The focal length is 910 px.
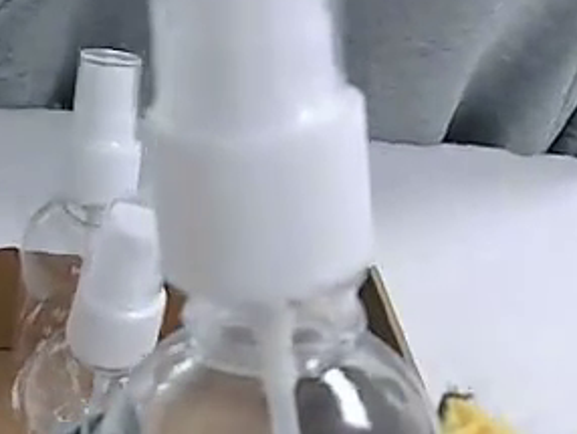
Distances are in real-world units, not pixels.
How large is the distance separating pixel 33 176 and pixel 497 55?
0.221 m

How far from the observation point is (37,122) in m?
0.435

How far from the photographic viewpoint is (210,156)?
8.6 cm

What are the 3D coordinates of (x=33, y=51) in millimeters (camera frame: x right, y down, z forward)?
(-116, -75, 410)

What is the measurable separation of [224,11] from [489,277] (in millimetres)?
356

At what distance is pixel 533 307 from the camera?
0.413 meters

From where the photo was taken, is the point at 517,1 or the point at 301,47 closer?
the point at 301,47

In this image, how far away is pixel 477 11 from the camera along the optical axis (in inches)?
16.06

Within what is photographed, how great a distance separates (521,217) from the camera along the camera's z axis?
0.457 metres

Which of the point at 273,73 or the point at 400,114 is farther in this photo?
the point at 400,114

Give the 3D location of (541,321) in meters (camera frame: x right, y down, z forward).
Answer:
(0.111, 0.046, 0.407)

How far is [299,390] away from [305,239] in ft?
0.055

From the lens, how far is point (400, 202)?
447 mm

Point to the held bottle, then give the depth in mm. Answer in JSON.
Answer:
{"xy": [285, 428], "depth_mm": 94}

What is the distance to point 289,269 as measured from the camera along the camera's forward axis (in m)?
0.091

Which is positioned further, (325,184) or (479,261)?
(479,261)

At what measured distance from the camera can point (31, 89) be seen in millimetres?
429
